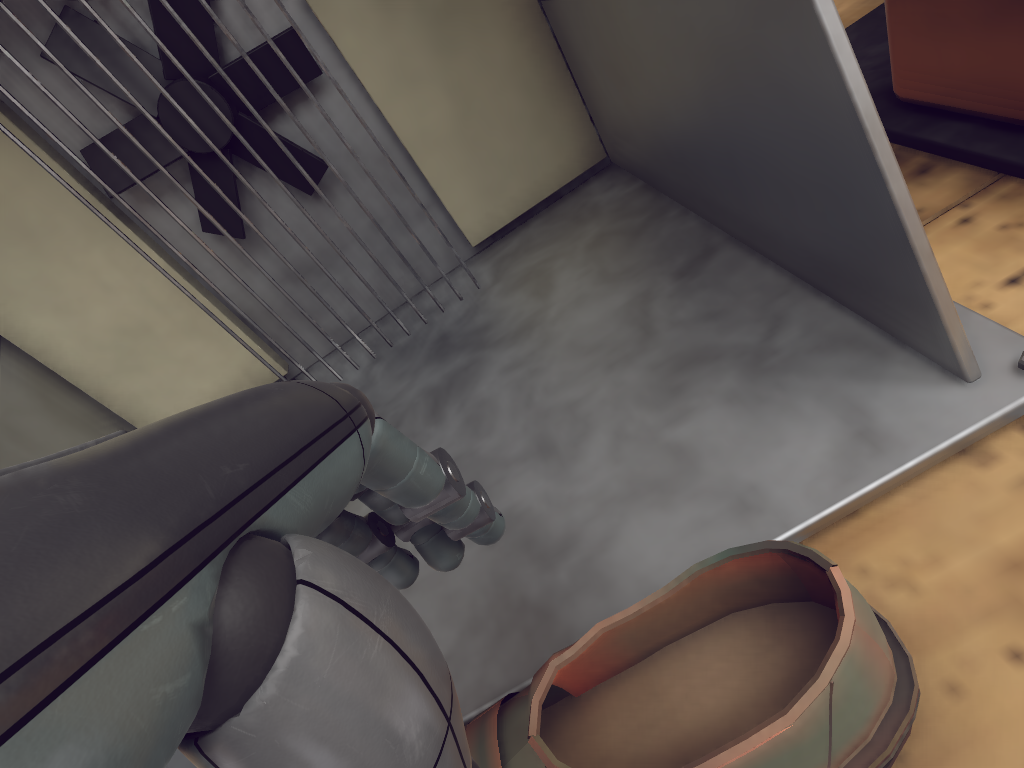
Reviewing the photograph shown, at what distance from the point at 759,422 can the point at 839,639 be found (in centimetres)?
16.5

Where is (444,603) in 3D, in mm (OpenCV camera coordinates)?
(-41, 132, 347)

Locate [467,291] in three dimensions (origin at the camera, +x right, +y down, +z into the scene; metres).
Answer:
(-0.046, -0.097, 0.600)

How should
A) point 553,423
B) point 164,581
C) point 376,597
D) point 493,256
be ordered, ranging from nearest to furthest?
point 164,581 → point 376,597 → point 553,423 → point 493,256

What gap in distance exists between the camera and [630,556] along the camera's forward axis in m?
0.306

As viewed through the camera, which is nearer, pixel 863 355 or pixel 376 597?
pixel 376 597

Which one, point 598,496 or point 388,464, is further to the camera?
point 598,496

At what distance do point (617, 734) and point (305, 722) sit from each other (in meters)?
0.209

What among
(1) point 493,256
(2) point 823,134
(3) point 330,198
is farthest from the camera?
(1) point 493,256

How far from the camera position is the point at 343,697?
3.12 inches

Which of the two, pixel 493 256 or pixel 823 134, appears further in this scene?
pixel 493 256

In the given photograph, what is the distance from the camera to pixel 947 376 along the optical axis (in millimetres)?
284

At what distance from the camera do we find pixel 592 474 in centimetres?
35.5

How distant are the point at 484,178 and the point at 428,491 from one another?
0.470 m

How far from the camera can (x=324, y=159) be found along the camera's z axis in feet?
1.600

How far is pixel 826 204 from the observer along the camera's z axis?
0.970ft

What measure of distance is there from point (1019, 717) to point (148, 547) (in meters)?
0.277

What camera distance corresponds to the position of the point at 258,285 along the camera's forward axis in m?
0.604

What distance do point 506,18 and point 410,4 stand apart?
8.4 centimetres

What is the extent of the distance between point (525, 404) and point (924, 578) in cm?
25.9

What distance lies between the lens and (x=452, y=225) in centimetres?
62.0

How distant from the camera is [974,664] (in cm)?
21.8

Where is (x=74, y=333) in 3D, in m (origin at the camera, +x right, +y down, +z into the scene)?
(-0.430, -0.050, 0.565)
